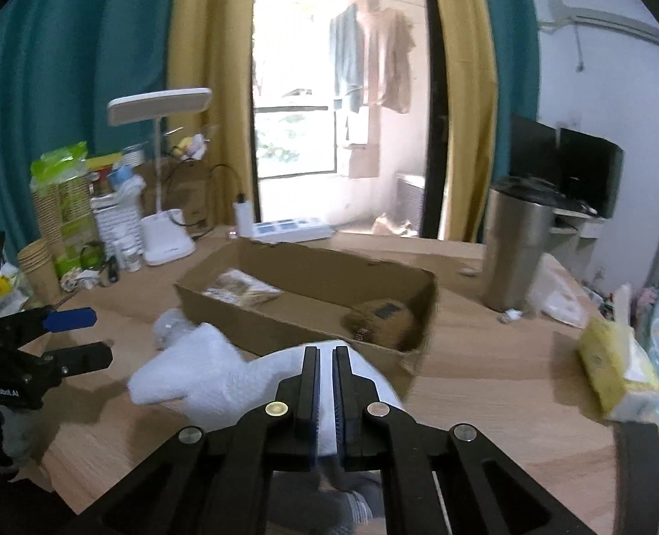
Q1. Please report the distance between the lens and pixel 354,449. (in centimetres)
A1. 6.2 centimetres

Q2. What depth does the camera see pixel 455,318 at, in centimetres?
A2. 31.6 centimetres

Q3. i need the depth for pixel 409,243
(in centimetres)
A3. 51.7 centimetres

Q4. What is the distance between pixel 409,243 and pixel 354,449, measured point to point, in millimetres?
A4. 486 millimetres

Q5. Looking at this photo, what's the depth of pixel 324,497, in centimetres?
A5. 12.9 centimetres

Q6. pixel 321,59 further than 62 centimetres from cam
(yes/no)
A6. yes

